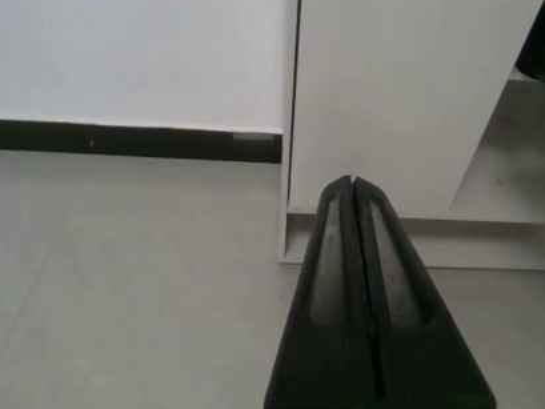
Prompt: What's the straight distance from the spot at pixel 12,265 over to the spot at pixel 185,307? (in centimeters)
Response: 32.9 cm

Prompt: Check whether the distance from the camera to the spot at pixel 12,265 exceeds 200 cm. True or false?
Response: False

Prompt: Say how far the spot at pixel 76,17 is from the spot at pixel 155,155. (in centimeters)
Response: 31.0 cm

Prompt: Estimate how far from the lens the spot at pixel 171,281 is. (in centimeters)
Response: 80.4 cm

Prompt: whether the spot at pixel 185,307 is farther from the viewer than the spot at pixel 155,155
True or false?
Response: False

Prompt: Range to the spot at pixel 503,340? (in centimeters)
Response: 73.3 cm

